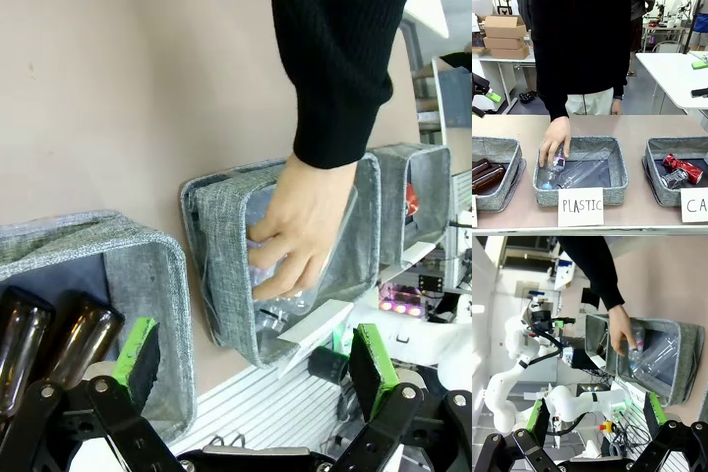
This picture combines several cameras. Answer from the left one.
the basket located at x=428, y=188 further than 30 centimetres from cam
yes

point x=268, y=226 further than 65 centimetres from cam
no

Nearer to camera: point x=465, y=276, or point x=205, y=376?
point x=205, y=376

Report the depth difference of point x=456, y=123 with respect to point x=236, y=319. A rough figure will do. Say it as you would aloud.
one hundred seventeen centimetres

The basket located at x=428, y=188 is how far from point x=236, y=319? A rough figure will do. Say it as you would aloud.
sixty-six centimetres

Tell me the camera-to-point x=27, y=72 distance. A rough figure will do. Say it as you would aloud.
twenty-eight centimetres

